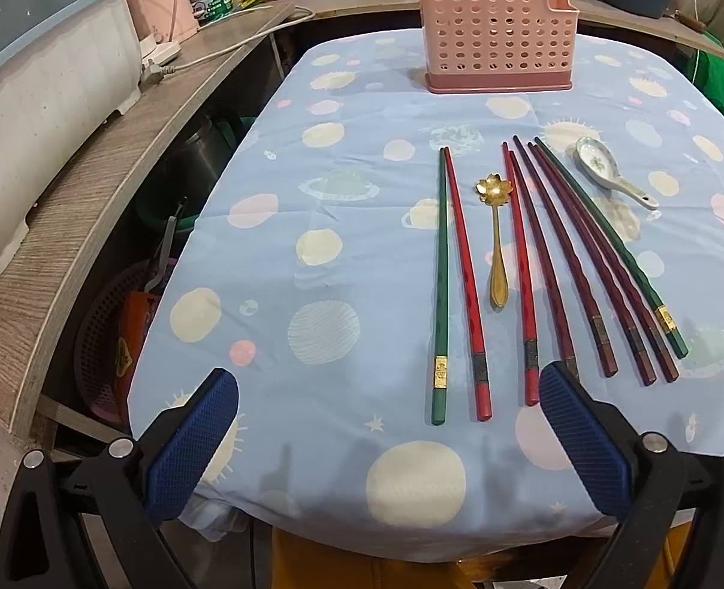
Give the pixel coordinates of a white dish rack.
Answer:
(13, 110)

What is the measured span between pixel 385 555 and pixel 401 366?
11.8cm

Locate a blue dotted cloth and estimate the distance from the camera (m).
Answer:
[325, 242], 0.276 m

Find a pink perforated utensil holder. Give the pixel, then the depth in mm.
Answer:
[497, 35], 302 mm

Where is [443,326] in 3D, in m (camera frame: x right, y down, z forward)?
(0.049, 0.020, 0.221)

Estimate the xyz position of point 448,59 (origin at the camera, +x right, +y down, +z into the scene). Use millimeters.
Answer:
(93, -257, 339)

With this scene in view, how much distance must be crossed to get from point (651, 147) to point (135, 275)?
76.4 centimetres

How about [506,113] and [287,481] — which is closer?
[287,481]

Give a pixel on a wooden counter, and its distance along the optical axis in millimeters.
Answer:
(103,158), 309 millimeters

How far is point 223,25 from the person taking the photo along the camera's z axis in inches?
21.49

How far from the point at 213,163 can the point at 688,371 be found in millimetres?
702

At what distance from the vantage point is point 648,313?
19.0 centimetres

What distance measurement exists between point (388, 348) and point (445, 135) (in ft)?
0.713

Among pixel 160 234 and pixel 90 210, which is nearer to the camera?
pixel 90 210

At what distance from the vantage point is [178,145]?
53.0 cm

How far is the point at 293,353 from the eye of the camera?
0.231 metres

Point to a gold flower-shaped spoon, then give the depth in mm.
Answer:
[495, 236], 252 mm

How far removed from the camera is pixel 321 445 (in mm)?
197

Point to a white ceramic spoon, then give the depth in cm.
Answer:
[609,170], 26.4 cm

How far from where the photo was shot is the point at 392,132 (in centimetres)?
34.1

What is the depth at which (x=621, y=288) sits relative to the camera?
0.209 metres

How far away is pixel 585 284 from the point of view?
21.2 cm

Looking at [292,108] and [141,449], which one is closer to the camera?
[141,449]
